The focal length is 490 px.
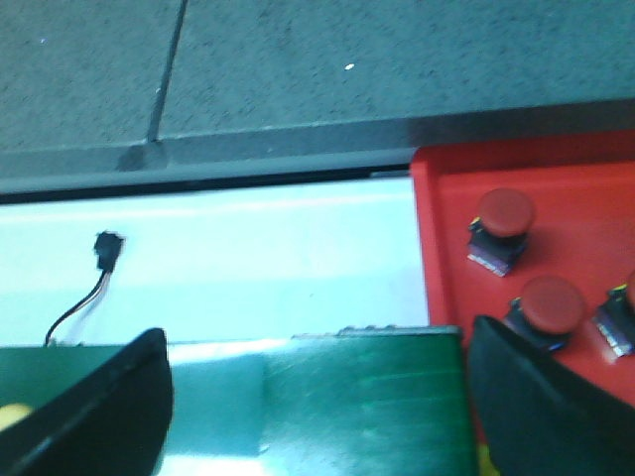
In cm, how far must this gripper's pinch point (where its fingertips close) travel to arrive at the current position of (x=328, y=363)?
20.8

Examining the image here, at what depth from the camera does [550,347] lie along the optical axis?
13.05 inches

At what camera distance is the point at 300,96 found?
403 mm

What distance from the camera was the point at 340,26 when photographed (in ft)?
1.431

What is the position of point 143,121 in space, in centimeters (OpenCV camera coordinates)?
(-14.5, -9.0, 41.8)

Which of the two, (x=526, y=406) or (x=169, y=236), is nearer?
(x=526, y=406)

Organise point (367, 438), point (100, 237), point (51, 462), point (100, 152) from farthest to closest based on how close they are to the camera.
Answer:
1. point (100, 237)
2. point (100, 152)
3. point (367, 438)
4. point (51, 462)

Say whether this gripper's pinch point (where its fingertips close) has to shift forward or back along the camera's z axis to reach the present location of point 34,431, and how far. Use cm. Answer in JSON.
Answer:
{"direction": "back", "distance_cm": 4.4}

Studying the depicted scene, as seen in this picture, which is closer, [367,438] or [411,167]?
[367,438]

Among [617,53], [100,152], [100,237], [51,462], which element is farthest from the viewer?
[100,237]

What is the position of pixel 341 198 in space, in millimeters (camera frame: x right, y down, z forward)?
(26, -26, 459)

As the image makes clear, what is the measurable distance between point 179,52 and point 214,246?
0.601 feet

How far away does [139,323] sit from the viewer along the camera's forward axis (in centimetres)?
43.1

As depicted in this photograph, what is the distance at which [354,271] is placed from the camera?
42.2 centimetres

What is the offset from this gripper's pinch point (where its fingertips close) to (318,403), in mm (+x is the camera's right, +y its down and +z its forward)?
(0, 78, 190)

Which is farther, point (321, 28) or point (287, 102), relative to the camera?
point (321, 28)

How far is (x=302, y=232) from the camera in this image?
449mm

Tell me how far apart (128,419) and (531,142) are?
390mm

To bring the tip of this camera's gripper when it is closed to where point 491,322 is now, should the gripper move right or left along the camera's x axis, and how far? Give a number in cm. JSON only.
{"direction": "right", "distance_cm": 3.6}

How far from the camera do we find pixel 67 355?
13.73 inches

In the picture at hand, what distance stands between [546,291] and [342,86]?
0.218m

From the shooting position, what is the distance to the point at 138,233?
47.9 centimetres

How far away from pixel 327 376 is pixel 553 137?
0.261 meters

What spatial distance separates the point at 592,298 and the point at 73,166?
444 mm

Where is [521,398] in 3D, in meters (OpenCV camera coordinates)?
(0.037, 0.031, 0.089)

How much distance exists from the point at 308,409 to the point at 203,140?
0.747 ft

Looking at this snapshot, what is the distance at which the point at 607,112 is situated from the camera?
0.363 m
